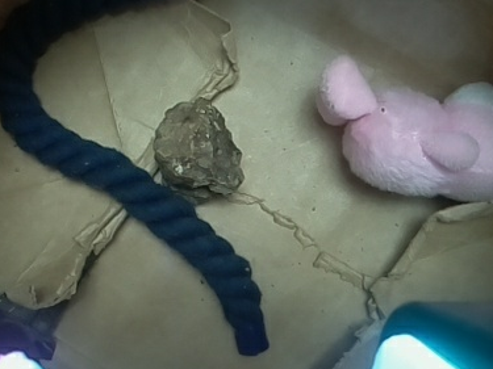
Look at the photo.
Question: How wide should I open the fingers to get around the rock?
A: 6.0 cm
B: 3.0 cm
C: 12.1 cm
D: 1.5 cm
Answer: B: 3.0 cm

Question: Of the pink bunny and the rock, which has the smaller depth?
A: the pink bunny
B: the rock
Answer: A: the pink bunny

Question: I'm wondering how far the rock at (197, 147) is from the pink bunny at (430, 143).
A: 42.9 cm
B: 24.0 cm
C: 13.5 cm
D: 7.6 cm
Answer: D: 7.6 cm

